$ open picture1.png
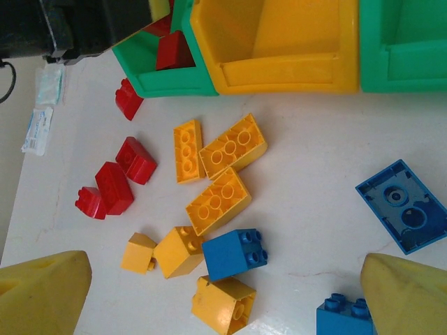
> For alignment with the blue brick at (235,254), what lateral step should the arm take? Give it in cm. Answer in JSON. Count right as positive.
{"right_cm": 0.8}
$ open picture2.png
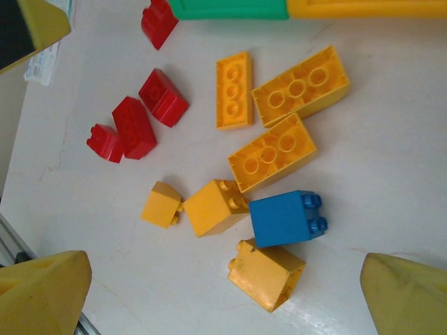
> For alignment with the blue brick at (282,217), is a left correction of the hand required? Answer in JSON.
{"estimate": false}
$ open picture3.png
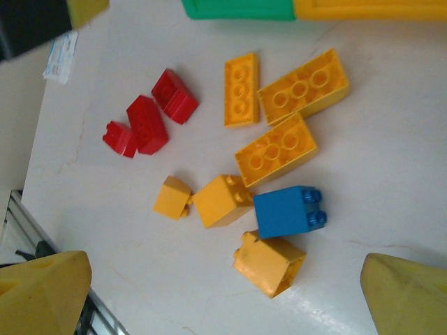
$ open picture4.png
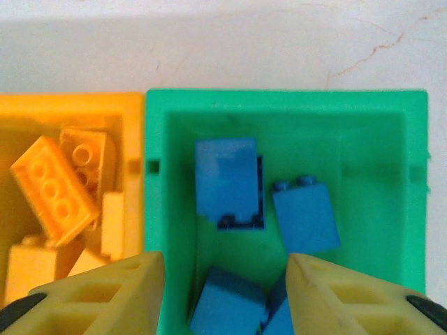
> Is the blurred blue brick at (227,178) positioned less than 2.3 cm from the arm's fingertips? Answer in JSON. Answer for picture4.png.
{"estimate": false}
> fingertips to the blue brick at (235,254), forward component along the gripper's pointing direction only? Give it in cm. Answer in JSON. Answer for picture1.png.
{"estimate_cm": 9.1}
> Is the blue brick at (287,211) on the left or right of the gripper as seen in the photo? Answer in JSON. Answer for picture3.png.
{"estimate": "right"}
